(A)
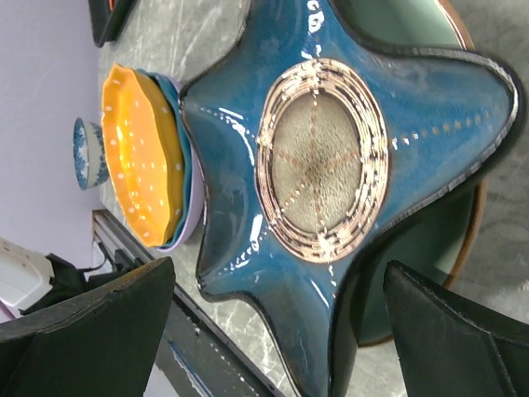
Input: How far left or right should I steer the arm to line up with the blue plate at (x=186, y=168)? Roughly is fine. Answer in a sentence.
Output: To be in line with the blue plate at (x=186, y=168), the fingertips should slide 92 mm left.
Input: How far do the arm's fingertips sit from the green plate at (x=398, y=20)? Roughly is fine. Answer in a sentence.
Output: From the fingertips, the distance to the green plate at (x=398, y=20) comes to 109 mm.
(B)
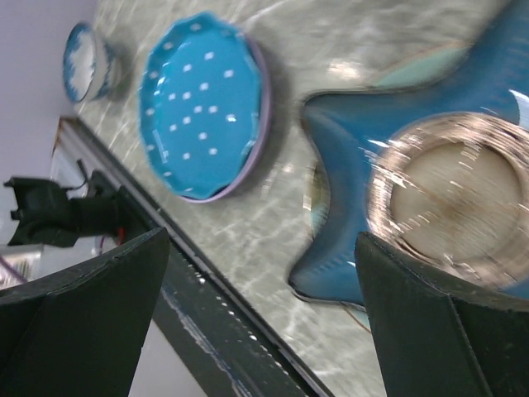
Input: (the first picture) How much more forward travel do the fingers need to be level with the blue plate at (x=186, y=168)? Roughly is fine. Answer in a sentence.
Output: The remaining forward travel before the fingers are even with the blue plate at (x=186, y=168) is 175 mm.
